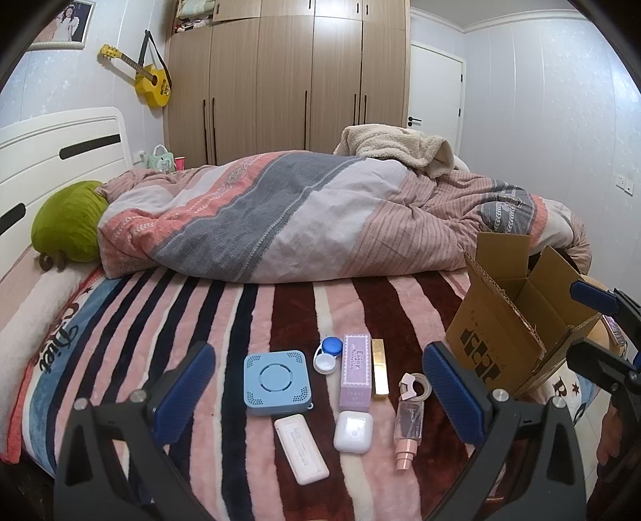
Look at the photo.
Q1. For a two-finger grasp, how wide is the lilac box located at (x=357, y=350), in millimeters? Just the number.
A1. 36

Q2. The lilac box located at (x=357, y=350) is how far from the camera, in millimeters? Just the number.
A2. 310

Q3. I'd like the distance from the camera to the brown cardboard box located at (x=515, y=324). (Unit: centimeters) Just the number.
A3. 17.8

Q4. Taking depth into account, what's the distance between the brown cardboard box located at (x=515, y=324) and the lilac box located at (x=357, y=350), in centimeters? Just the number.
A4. 19.9

